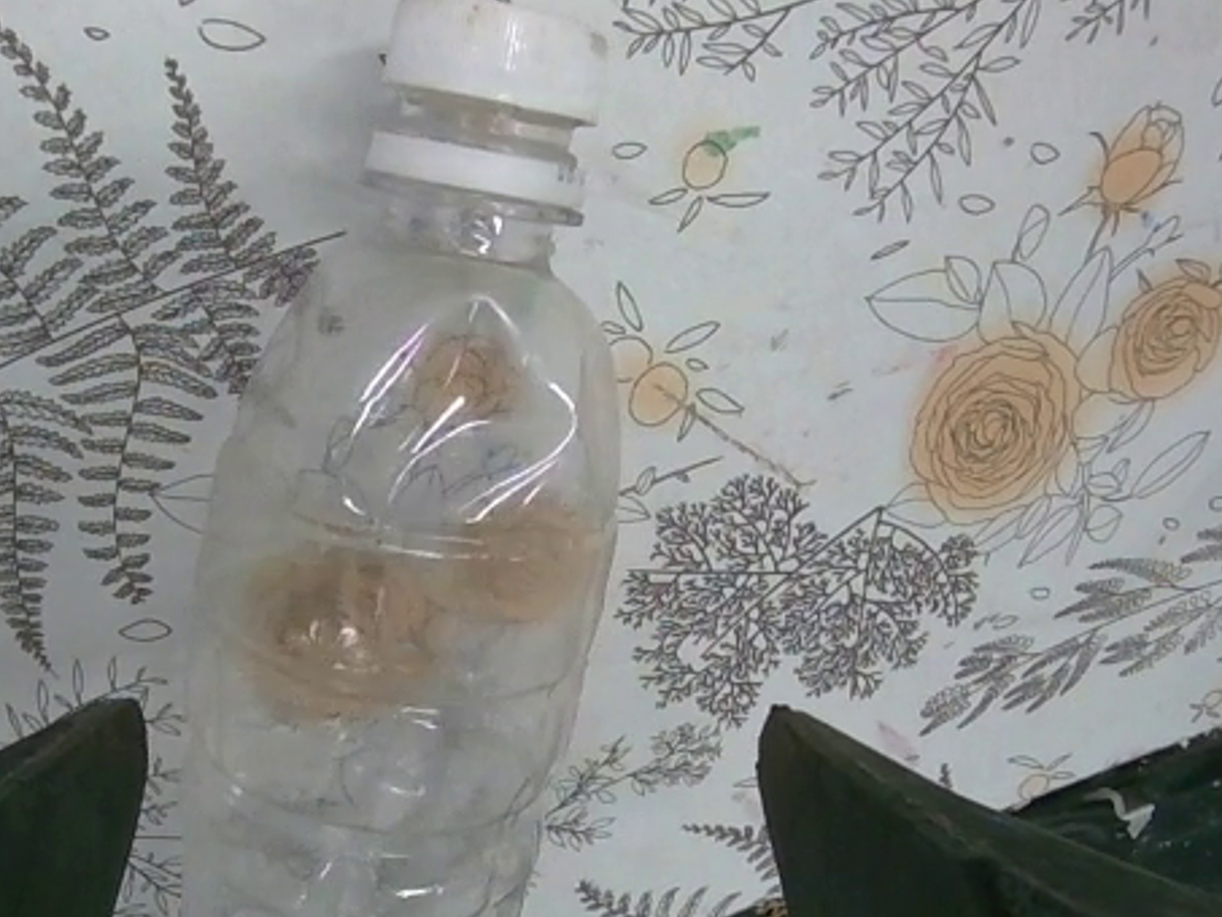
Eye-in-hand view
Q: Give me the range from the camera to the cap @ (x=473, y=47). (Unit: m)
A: 0.138
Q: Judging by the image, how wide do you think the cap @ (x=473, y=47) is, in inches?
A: 0.5
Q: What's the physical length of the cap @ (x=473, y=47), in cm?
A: 3.0
